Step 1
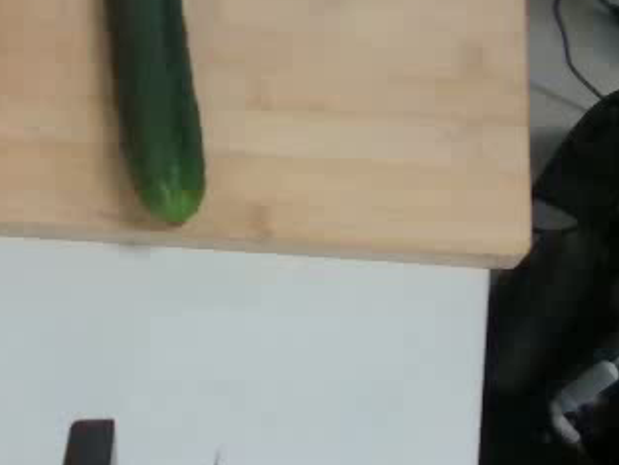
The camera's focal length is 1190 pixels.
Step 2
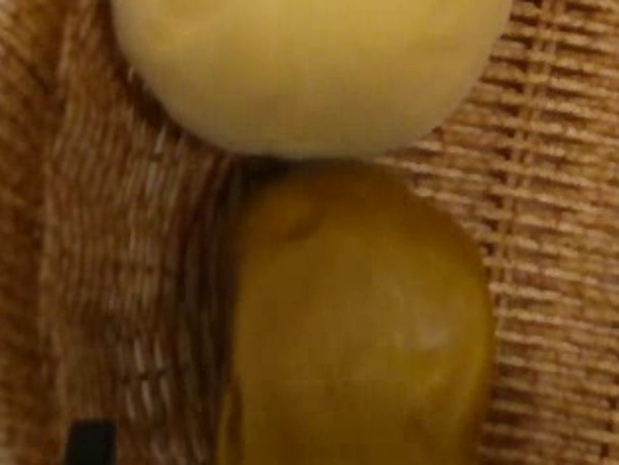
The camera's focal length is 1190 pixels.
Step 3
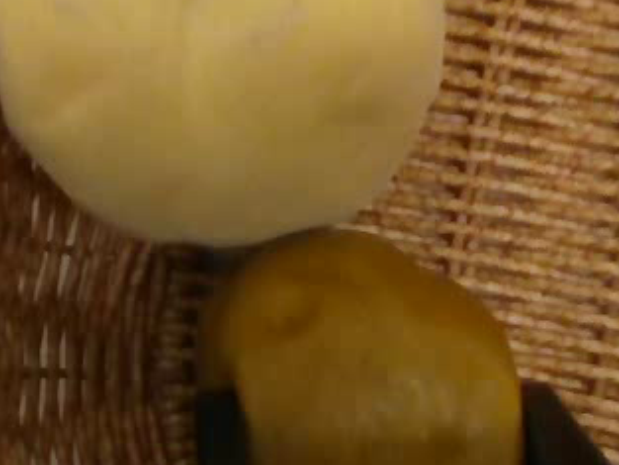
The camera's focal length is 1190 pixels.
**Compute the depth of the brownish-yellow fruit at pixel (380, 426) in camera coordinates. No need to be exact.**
Roughly 17 cm.

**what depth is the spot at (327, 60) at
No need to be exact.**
Roughly 18 cm.

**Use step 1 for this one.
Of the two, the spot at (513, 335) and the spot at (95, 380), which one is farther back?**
The spot at (513, 335).

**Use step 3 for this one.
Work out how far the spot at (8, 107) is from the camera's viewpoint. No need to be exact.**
Roughly 19 cm.

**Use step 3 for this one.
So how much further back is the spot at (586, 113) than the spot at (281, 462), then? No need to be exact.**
Roughly 8 cm.

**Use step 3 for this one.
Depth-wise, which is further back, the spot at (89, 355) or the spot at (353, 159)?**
The spot at (89, 355).

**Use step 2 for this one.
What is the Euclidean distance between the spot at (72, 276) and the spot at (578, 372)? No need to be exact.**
Roughly 11 cm.

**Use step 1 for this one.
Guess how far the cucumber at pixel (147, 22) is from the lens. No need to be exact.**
Roughly 58 cm.

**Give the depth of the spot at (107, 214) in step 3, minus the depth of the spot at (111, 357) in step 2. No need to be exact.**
-5 cm.

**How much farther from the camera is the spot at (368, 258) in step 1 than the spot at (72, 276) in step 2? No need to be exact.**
36 cm.

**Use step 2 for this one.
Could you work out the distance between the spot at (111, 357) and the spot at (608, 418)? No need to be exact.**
Roughly 11 cm.

